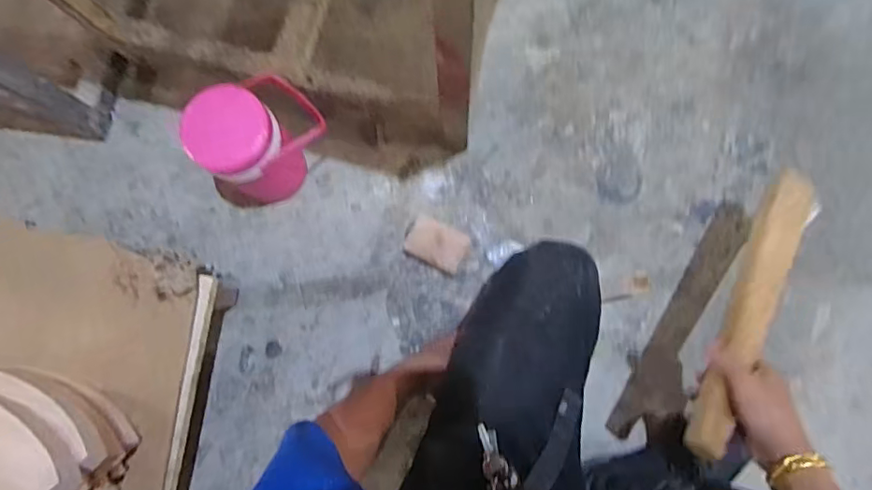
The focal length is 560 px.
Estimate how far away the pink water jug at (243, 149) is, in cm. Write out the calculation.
Edge pixels: (179, 129), (326, 129)
True span: about 20.3 cm
Span in pixels = 326 - 179 = 147 px
Distance from the camera = focal length * true span / span in pixels = 560 * 20.3 / 147 = 77.3 cm
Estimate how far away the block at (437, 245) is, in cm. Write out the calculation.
Edge pixels: (407, 229), (464, 259)
True span: about 9.5 cm
Span in pixels = sqrt((464 - 407)^2 + (259 - 229)^2) = 64 px
Distance from the camera = focal length * true span / span in pixels = 560 * 9.5 / 64 = 83.1 cm
